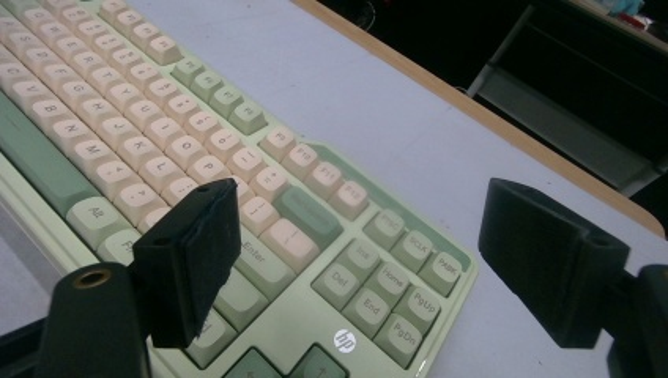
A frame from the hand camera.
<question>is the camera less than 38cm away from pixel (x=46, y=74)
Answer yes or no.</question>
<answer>yes</answer>
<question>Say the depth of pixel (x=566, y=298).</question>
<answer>Roughly 7.1cm from the viewpoint.</answer>
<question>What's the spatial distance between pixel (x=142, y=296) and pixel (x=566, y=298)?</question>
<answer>Close to 8.4cm.</answer>
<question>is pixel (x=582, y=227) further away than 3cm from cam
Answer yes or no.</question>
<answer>yes</answer>
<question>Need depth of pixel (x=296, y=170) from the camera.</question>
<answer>Around 20.2cm.</answer>
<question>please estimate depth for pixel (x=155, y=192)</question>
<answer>I'd say 17.0cm.</answer>
